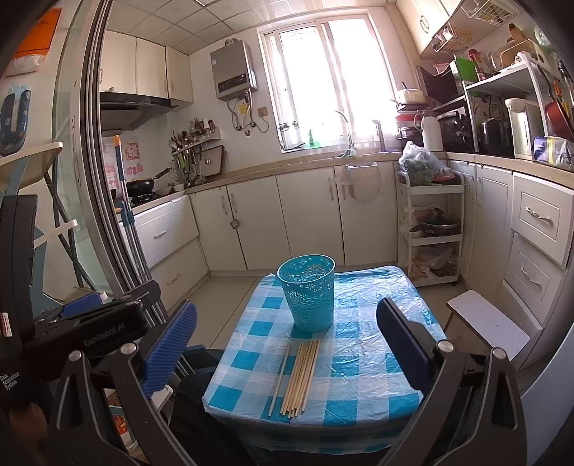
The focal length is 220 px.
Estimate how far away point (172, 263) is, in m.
1.38
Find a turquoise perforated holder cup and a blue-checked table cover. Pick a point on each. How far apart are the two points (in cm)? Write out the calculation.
Turquoise perforated holder cup: pixel (300, 284), depth ≈ 44.1 cm
Blue-checked table cover: pixel (361, 402), depth ≈ 29.3 cm
Offset in the image plane ≈ 22.1 cm
Depth offset = 44.1 - 29.3 = 14.8 cm
Total distance = √(offset in the image plane² + depth offset²) = √(22.1² + 14.8²) = 26.6 cm
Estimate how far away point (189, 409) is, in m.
0.31
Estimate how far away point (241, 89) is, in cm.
150.5
